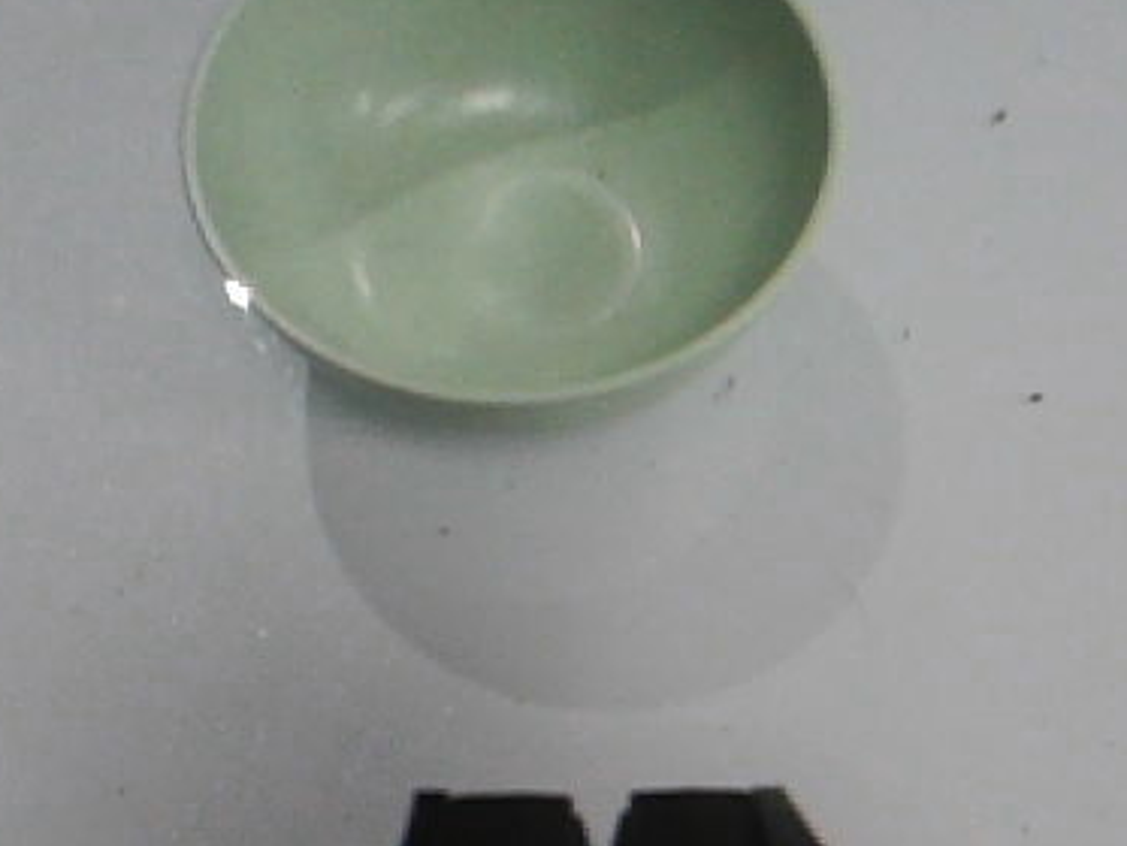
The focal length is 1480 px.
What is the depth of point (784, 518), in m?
0.34
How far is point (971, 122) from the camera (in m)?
0.38
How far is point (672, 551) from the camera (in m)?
0.33
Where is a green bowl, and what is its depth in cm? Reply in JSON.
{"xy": [512, 128], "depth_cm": 38.0}
